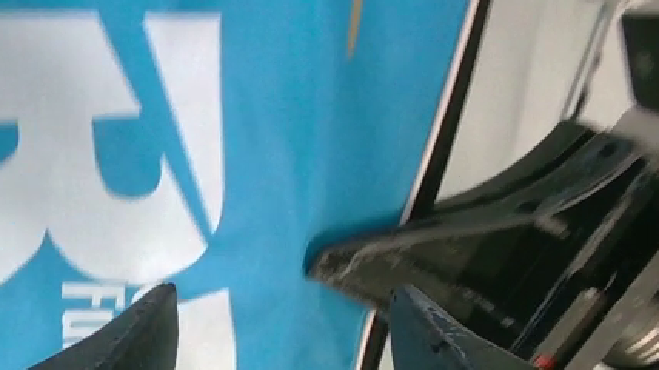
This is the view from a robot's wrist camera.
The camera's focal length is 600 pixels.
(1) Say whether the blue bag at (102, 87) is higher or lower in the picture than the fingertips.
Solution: higher
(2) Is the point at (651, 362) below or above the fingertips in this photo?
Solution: below
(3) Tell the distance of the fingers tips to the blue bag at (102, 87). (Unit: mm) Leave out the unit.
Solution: 96
